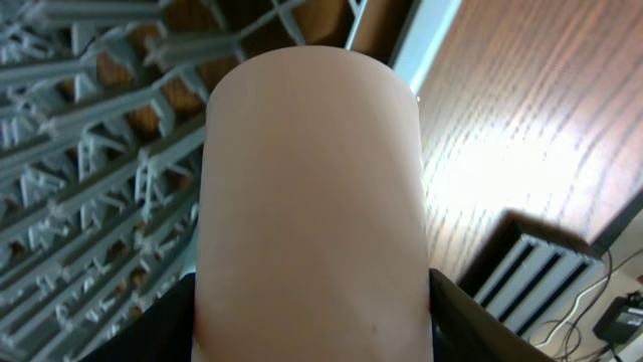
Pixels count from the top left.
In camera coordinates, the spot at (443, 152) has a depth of 227 mm.
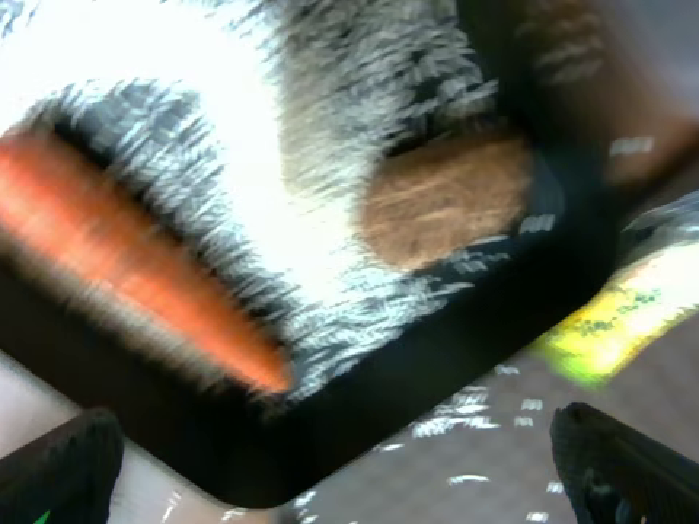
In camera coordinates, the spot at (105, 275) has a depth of 158 mm.
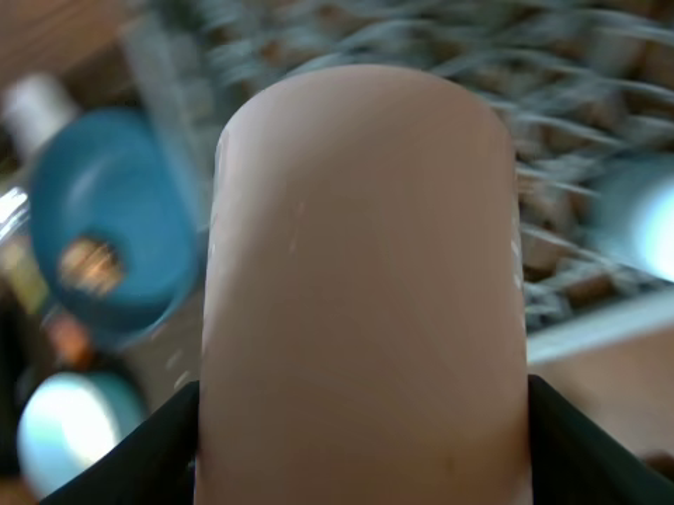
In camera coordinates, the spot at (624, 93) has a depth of 289 mm.
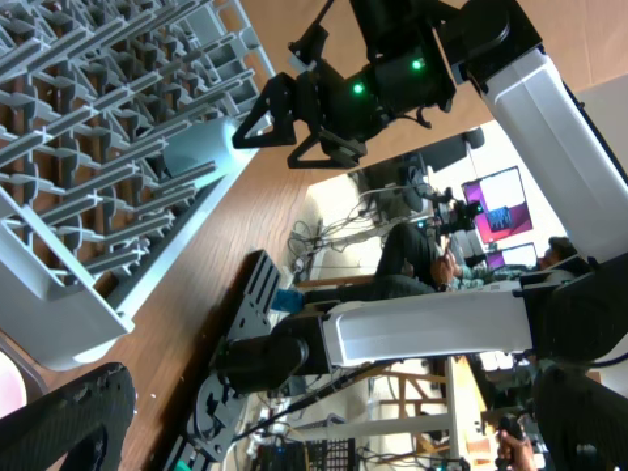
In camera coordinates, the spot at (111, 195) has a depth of 432 mm.
